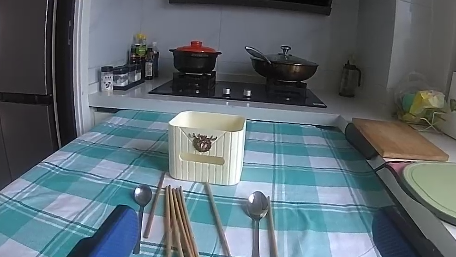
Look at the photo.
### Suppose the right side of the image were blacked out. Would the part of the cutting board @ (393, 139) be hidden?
yes

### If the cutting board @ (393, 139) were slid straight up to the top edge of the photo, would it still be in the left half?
no

